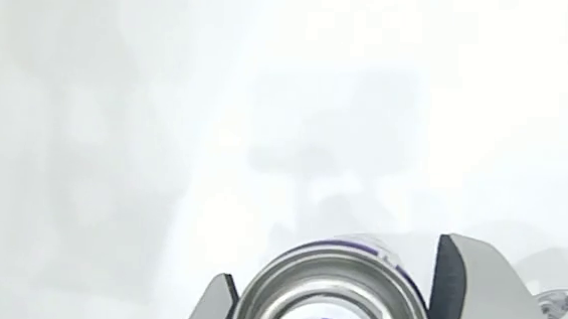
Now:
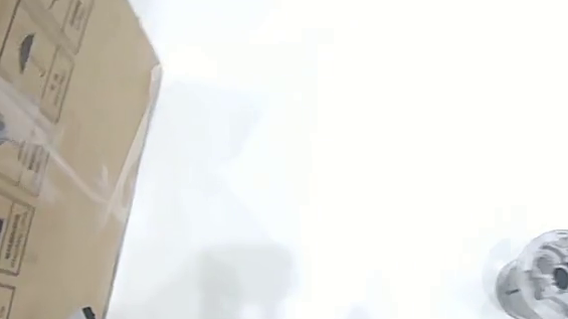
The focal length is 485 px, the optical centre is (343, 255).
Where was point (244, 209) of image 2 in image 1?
[130, 67]
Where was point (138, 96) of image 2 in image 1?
out of view
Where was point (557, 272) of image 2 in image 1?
out of view
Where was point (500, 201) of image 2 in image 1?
out of view
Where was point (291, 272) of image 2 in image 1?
[176, 191]
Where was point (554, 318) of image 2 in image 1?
out of view
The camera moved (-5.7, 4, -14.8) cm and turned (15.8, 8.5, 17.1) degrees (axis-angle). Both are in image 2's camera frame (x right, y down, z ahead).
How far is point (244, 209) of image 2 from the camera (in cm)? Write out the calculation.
Match in image 1: (130, 67)
Lens distortion: too large to triangulate
Depth by eye ≈ 33.6 cm
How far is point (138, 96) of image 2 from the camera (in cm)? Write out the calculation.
Match in image 1: out of view, so can't triangulate
Depth by eye ≈ 31.3 cm
